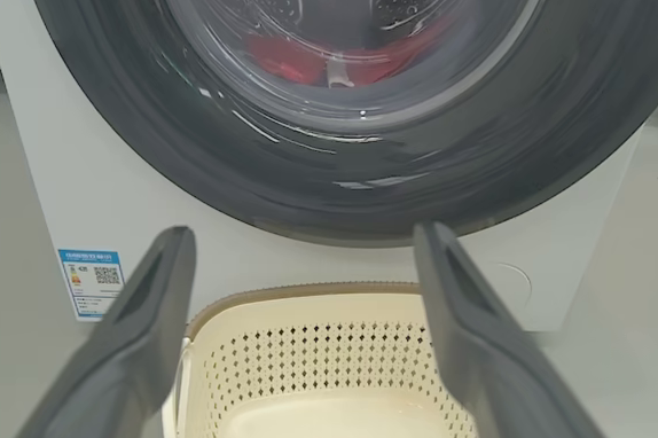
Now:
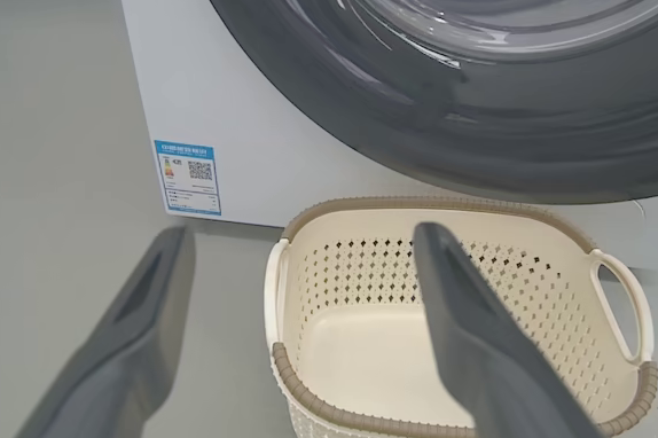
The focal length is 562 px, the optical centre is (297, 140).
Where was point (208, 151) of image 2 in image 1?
[112, 256]
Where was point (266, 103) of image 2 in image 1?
[165, 204]
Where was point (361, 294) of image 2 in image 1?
[273, 386]
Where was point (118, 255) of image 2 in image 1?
[27, 370]
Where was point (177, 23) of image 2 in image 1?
[72, 135]
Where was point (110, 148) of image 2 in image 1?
[22, 259]
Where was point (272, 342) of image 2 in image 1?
out of view
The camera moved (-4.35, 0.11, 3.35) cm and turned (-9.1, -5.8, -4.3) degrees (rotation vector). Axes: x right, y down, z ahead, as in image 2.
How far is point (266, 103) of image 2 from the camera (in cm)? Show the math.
In image 1: (165, 204)
Lens distortion: small
Corrected for the turn = (165, 204) rotated by (9.1, 5.8, 4.3) degrees = (223, 106)
Disparity in x = 223 − 266 = -43 px
Pixels from centre = 223 − 297 = -74 px
Depth = (focal length × move right − pixels from centre × move ahead) / disparity = (562 × (-4.35) − (-74) × 3.35) / (-43) = (-2444.7 − (-247.9)) / (-43) = -2196.8 / (-43) = 51.1 cm
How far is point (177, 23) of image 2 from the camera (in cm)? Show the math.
In image 1: (72, 135)
Lens distortion: small
Corrected for the turn = (72, 135) rotated by (9.1, 5.8, 4.3) degrees = (137, 32)
Disparity in x = 137 − 177 = -40 px
Pixels from centre = 137 − 297 = -160 px
Depth = (focal length × move right − pixels from centre × move ahead) / disparity = (562 × (-4.35) − (-160) × 3.35) / (-40) = (-2444.7 − (-536)) / (-40) = -1908.7 / (-40) = 47.7 cm
